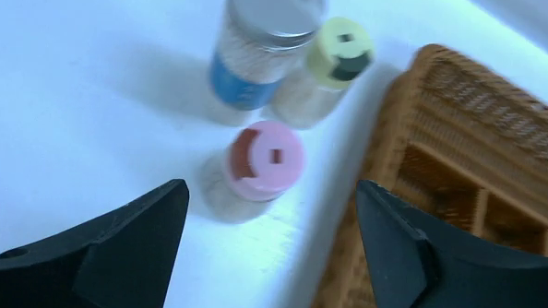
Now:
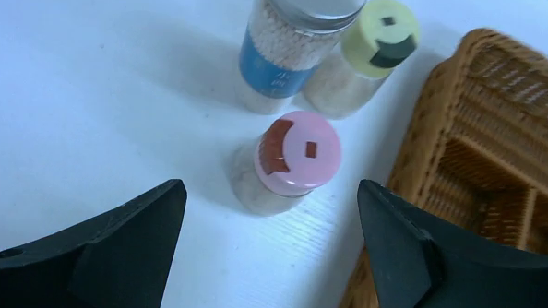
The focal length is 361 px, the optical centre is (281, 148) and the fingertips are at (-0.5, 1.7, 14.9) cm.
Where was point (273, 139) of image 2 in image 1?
[241, 147]
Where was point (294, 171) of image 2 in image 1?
[262, 177]
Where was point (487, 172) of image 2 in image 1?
[443, 176]
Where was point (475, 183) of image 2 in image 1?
[432, 186]
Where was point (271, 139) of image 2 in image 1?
[239, 148]
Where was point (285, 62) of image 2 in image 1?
[251, 76]
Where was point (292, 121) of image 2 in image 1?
[258, 130]
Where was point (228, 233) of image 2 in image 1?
[201, 241]
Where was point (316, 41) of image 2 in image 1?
[279, 57]
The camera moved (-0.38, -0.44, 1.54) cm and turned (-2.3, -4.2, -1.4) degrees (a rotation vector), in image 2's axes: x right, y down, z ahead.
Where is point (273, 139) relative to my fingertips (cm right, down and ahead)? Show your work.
Same point in image 1: (241, 147)
Lens distortion: small
Without the rotation = (241, 147) rotated by (2.3, 4.2, 1.4) degrees = (268, 132)
Disparity in y = 132 - 139 = -7 px, too small to triangulate
Depth ~ 20.4 cm
Right of the camera = (x - centre x) * depth / focal length = (273 - 281) * 20.4 / 361 = -0.5 cm
Down from the camera = (y - centre y) * depth / focal length = (139 - 148) * 20.4 / 361 = -0.5 cm
Offset = (right, down, depth) - fingertips = (-0.5, -0.5, 20.4) - (-0.5, 1.7, 14.9) = (0.0, -2.2, 5.5) cm
Is that point where the fingertips would close? no
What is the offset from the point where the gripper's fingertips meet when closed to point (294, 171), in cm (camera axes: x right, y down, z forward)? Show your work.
Same point in image 1: (262, 177)
Lens distortion: small
Without the rotation = (262, 177) rotated by (2.3, 4.2, 1.4) degrees = (288, 162)
Disparity in y = 162 - 171 = -9 px, too small to triangulate
Depth ~ 20.2 cm
Right of the camera = (x - centre x) * depth / focal length = (294 - 281) * 20.2 / 361 = 0.7 cm
Down from the camera = (y - centre y) * depth / focal length = (171 - 148) * 20.2 / 361 = 1.3 cm
Offset = (right, down, depth) - fingertips = (0.7, 1.3, 20.2) - (-0.5, 1.7, 14.9) = (1.2, -0.4, 5.3) cm
Is that point where the fingertips would close? no
